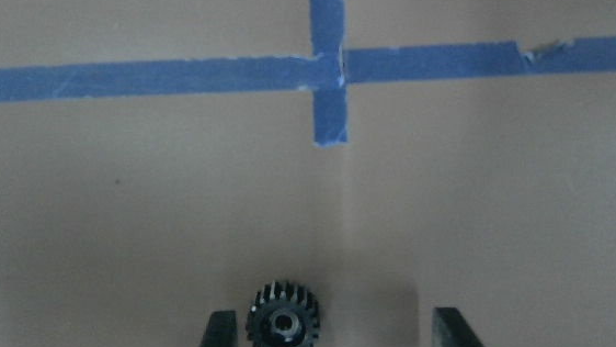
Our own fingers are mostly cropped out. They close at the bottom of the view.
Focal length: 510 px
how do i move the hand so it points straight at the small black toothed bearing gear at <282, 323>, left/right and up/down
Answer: 16 millimetres to the left / 7 millimetres up
